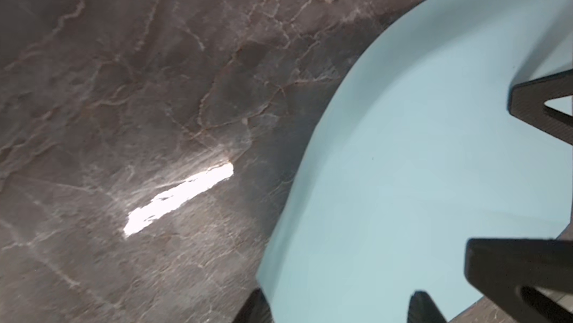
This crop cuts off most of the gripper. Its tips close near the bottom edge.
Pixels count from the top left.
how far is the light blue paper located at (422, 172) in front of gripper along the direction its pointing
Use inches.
3.1 in.
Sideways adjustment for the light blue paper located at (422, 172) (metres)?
Right: 0.043 m.
